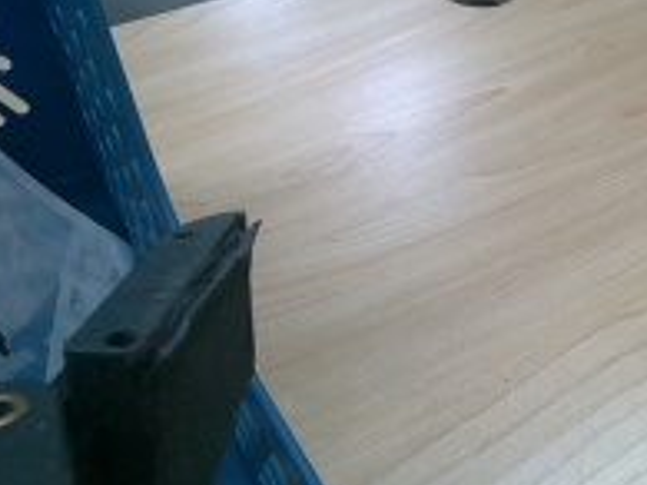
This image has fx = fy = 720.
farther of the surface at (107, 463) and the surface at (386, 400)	The surface at (386, 400)
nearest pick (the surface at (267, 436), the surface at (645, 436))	The surface at (267, 436)
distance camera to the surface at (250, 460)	20.9 cm
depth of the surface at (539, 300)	27.3 cm
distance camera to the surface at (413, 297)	28.1 cm
